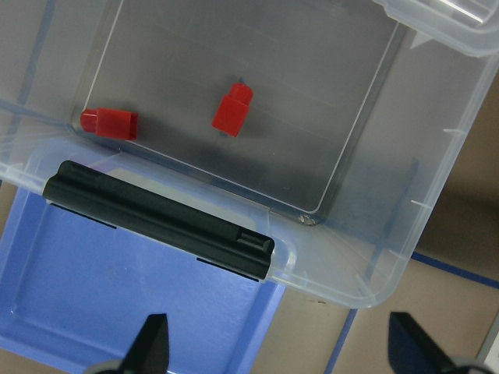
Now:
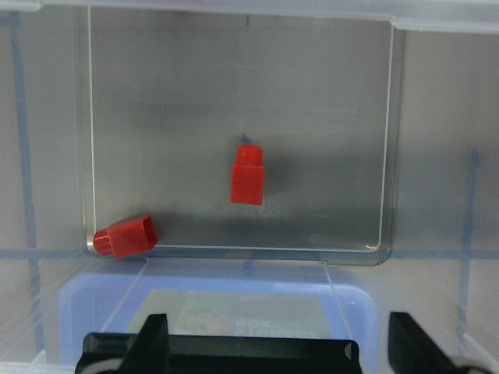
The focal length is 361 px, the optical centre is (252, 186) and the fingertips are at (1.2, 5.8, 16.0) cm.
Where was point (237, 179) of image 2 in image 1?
[224, 107]
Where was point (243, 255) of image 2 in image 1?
[204, 179]
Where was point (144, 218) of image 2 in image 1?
[132, 113]
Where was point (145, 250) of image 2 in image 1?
[124, 139]
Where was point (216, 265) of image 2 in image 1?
[178, 177]
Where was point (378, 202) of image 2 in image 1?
[328, 175]
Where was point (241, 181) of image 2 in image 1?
[226, 110]
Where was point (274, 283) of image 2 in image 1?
[222, 205]
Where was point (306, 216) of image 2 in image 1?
[267, 165]
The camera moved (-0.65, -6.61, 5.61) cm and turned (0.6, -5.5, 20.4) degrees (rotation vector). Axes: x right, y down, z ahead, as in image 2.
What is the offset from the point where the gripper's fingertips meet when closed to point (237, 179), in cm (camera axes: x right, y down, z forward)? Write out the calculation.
Same point in image 1: (224, 107)
Lens distortion: small
With the camera's turn undone = (224, 107) rotated by (-0.6, 5.5, -20.4) degrees = (233, 120)
Shift in y = 120 − 179 = -59 px
Pixels from centre = 120 − 186 = -66 px
Depth = (focal length × move down − pixels from centre × move ahead) / shift = (361 × (-6.61) − (-66) × 5.61) / (-59) = (-2386.21 − (-370.26)) / (-59) = -2015.95 / (-59) = 34.2 cm
Right of the camera = (x − centre x) × depth / focal length = (237 − 252) × 34.2 / 361 = -1.4 cm
Down from the camera = (y − centre y) × depth / focal length = (179 − 186) × 34.2 / 361 = -0.7 cm
Offset = (right, down, depth) − fingertips = (-1.4, -0.7, 34.2) − (1.2, 5.8, 16.0) = (-2.6, -6.5, 18.2) cm
Between the fingers? no
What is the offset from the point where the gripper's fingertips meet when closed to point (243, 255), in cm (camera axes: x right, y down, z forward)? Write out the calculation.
Same point in image 1: (204, 179)
Lens distortion: small
With the camera's turn undone = (204, 179) rotated by (-0.6, 5.5, -20.4) degrees = (239, 194)
Shift in y = 194 − 255 = -61 px
Pixels from centre = 194 − 186 = 8 px
Depth = (focal length × move down − pixels from centre × move ahead) / shift = (361 × (-6.61) − 8 × 5.61) / (-61) = (-2386.21 − 44.88) / (-61) = -2431.09 / (-61) = 39.9 cm
Right of the camera = (x − centre x) × depth / focal length = (243 − 252) × 39.9 / 361 = -1.0 cm
Down from the camera = (y − centre y) × depth / focal length = (255 − 186) × 39.9 / 361 = 7.6 cm
Offset = (right, down, depth) − fingertips = (-1.0, 7.6, 39.9) − (1.2, 5.8, 16.0) = (-2.2, 1.8, 23.9) cm
Between the fingers? no
